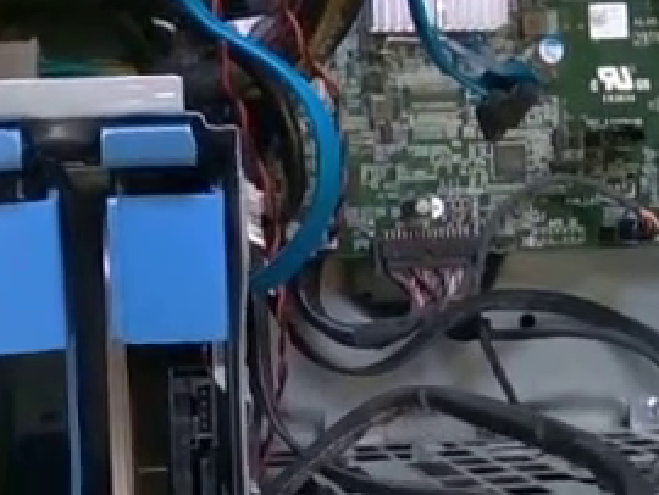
1. How far would I have to move to get from the spot at pixel [528, 276] to the disk located at [174, 264] in a straight line? I need it in cm. Format: JSON
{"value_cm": 19.5}
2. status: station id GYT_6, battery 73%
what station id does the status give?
it's GYT_6
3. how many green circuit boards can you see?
there's one green circuit board.
4. Can you tell how far the disk located at [174, 264] is from the camera? I need it in cm. Format: JSON
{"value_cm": 16.8}
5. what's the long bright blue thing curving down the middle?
it's a blue cable.
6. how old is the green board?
can't tell from the photo
7. is the spot at pixel [62, 291] nearer to camera compared to the spot at pixel [491, 179]
Format: JSON
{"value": true}
